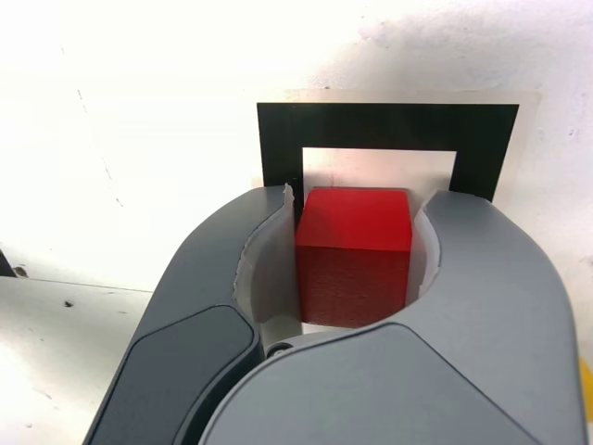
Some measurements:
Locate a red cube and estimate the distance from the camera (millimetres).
(354, 256), 120 millimeters
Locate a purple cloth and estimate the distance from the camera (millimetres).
I'd need a view that shows the purple cloth, and this one doesn't.
